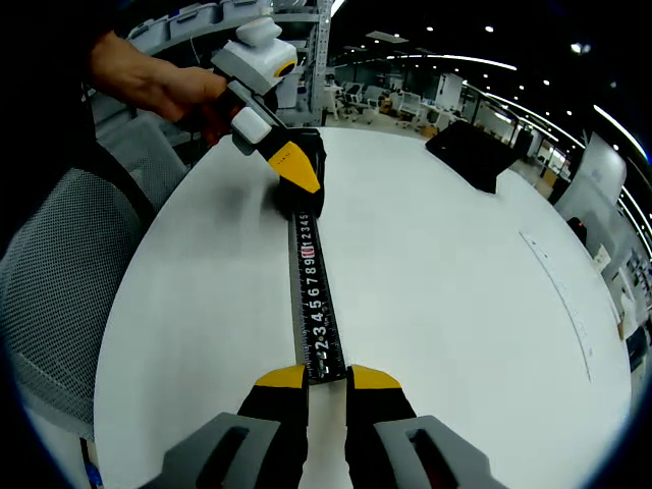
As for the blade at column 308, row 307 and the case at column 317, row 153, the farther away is the case.
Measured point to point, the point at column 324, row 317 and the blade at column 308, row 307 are 1.3 cm apart.
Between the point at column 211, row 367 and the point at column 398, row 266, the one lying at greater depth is the point at column 398, row 266.
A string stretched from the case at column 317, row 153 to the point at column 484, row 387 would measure 25.9 cm.
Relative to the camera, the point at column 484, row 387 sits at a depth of 11.7 cm.
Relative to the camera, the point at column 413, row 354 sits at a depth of 13.8 cm.
